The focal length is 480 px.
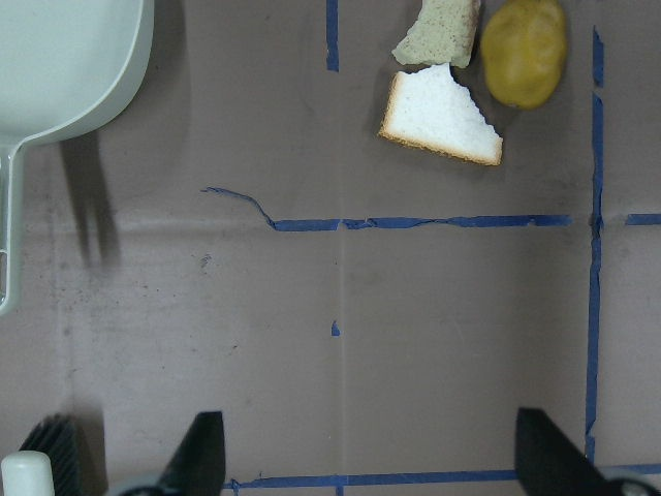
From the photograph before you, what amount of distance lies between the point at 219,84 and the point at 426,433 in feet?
1.209

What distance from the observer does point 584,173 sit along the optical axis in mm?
434

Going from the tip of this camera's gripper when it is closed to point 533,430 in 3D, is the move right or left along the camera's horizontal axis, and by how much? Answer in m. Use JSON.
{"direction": "right", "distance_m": 0.044}

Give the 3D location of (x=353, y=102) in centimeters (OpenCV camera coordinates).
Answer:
(1.9, -12.8, 42.5)

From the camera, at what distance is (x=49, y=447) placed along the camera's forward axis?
1.357ft

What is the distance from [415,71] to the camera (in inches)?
16.54

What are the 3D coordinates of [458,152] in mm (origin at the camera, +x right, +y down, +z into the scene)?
(108, -82, 414)

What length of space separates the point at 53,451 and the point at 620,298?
1.723ft

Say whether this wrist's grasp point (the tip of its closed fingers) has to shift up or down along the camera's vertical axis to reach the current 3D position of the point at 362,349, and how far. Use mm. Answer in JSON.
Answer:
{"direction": "down", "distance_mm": 36}

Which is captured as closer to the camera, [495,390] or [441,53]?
[441,53]

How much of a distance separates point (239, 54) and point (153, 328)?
0.838 ft

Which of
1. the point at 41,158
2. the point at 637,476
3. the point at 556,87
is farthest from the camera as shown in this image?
the point at 637,476

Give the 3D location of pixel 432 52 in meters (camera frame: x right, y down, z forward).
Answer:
(0.084, -0.165, 0.405)

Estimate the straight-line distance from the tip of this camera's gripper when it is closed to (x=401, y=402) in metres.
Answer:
0.303

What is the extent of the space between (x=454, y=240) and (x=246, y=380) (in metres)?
0.230

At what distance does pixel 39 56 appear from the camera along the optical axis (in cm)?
41.3

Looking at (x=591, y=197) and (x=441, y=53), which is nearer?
(x=441, y=53)

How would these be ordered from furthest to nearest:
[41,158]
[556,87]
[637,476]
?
[637,476] → [41,158] → [556,87]

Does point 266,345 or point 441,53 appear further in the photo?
point 266,345

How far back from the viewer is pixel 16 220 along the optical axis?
0.356m

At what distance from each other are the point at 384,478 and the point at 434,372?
0.366 feet

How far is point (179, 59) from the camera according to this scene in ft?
1.372

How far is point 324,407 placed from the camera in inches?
17.51

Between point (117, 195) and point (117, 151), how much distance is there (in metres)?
0.039

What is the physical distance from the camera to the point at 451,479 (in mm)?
453

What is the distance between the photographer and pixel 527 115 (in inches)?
16.89

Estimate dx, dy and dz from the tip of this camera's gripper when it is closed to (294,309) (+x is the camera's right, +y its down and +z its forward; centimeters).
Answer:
(-4.6, -0.2, 27.7)
